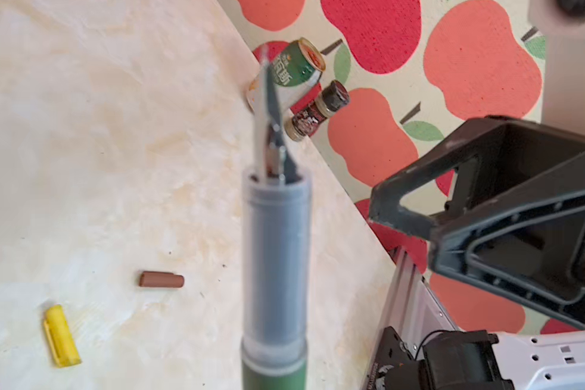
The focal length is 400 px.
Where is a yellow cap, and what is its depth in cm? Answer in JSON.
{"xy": [61, 344], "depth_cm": 27.6}
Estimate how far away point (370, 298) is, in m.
0.608
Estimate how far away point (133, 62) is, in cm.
46.8
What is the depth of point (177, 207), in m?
0.417
